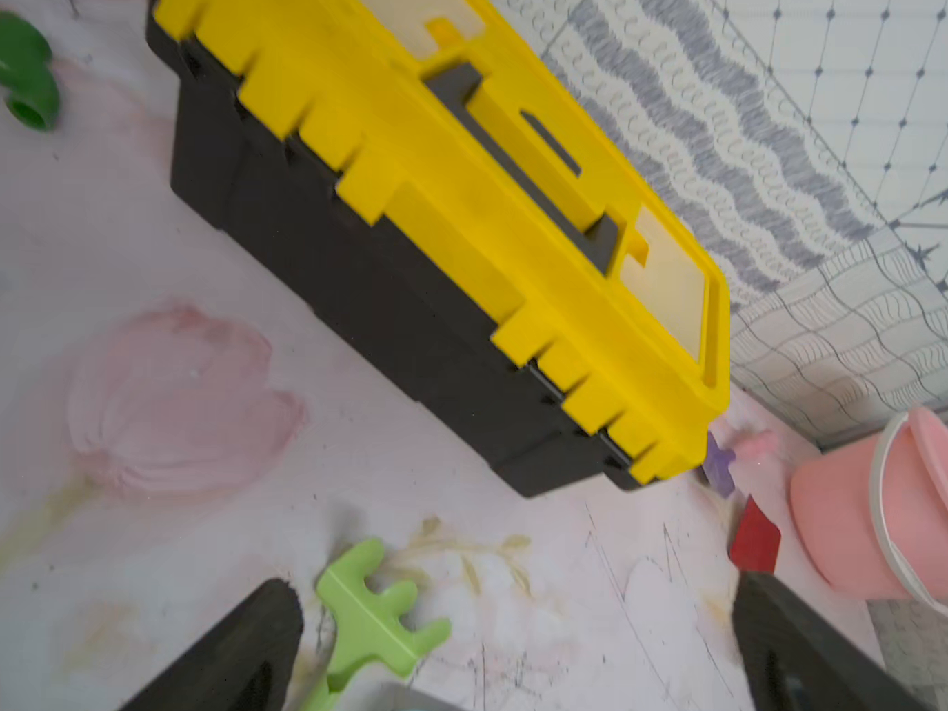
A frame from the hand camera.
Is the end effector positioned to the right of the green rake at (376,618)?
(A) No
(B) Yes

B

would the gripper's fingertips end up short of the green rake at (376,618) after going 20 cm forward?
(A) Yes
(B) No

B

